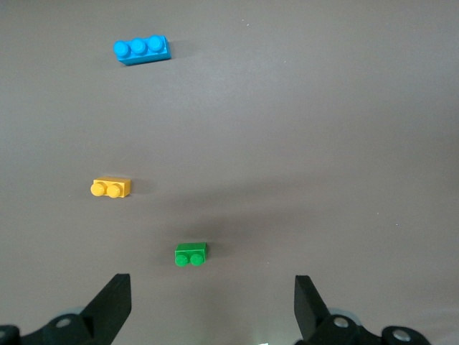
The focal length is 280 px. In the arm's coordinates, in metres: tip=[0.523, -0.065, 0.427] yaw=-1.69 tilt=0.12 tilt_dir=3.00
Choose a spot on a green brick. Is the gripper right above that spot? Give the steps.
Green brick: at (188, 253)
Going straight down, the gripper lands at: (227, 162)
Offset right in the picture: about -0.085 m
Offset up in the picture: about -0.185 m
Picture right, in the arm's axes = (cos(yaw), sin(yaw)) = (cos(-1.69), sin(-1.69)) = (-0.119, -0.993)
Picture up, in the arm's axes = (-sin(yaw), cos(yaw)) = (0.993, -0.119)
Move = offset right * picture right + offset up * picture up = -0.085 * (-0.119, -0.993) + (-0.185) * (0.993, -0.119) = (-0.174, 0.106) m
New position = tip + move = (0.523, -0.065) + (-0.174, 0.106) = (0.349, 0.041) m
Distance to move = sqrt((-0.174)^2 + 0.106^2) = 0.204 m
Lined up (within 0.02 m)? 0.204 >= 0.02, so no
